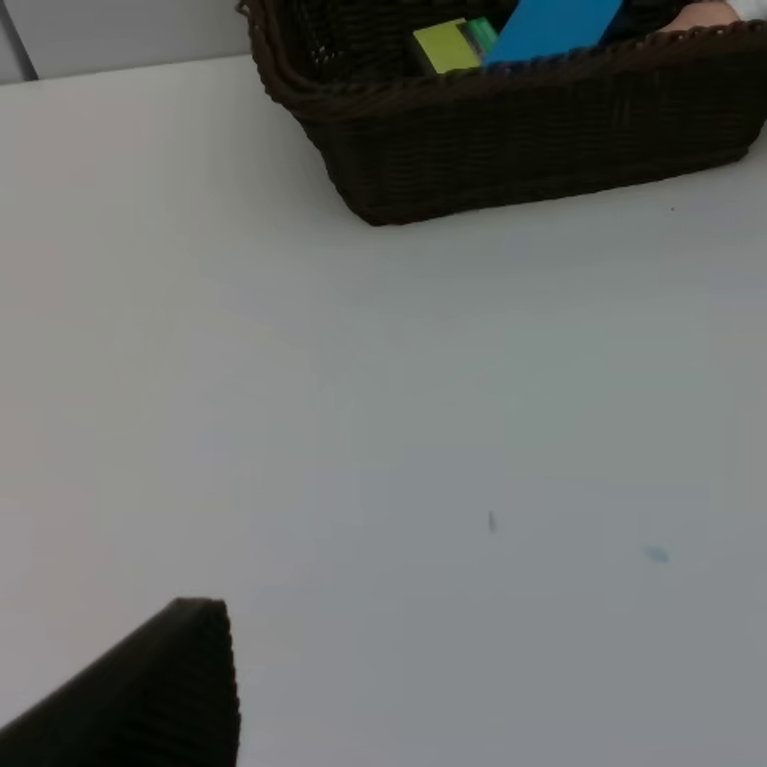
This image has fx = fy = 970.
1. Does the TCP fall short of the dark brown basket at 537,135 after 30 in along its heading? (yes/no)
no
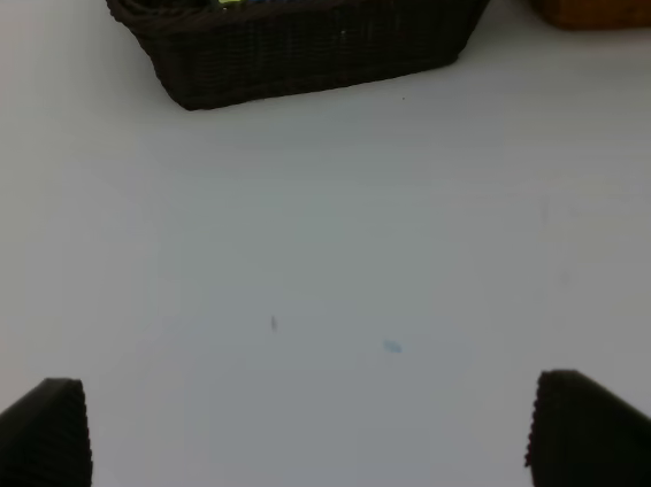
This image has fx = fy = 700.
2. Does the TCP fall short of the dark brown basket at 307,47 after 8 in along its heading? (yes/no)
yes
